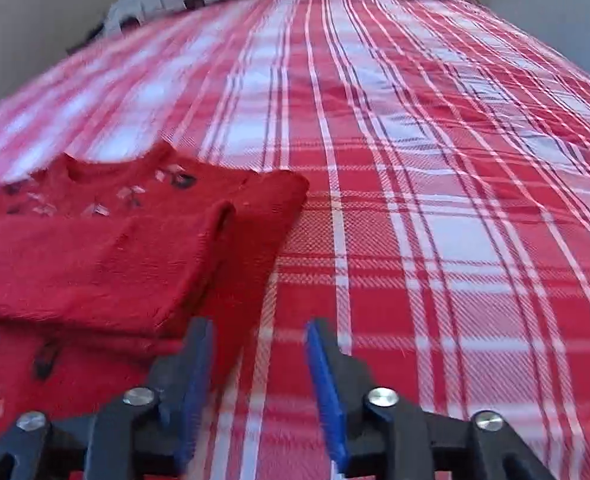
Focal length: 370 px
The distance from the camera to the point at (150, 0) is 112.7 cm.
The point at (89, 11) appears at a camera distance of 154.1 cm.
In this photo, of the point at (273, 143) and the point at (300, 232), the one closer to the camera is the point at (300, 232).
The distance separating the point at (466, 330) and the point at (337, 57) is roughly 50.9 cm.
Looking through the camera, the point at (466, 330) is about 18.6 cm away.
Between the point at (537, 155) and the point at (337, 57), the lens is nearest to the point at (537, 155).
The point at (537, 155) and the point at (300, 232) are 28.0 cm apart.
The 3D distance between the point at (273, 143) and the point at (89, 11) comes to 203.8 cm.
